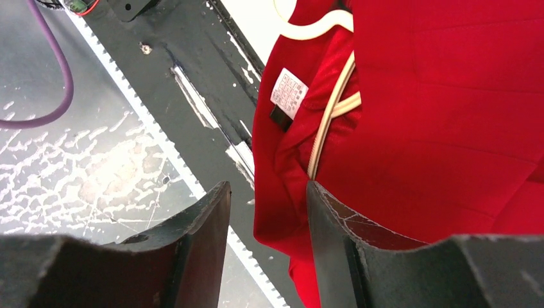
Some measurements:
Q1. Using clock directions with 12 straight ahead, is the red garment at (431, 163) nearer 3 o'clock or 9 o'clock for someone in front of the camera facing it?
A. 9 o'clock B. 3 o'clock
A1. A. 9 o'clock

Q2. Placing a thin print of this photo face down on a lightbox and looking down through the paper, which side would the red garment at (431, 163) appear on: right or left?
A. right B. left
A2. B. left

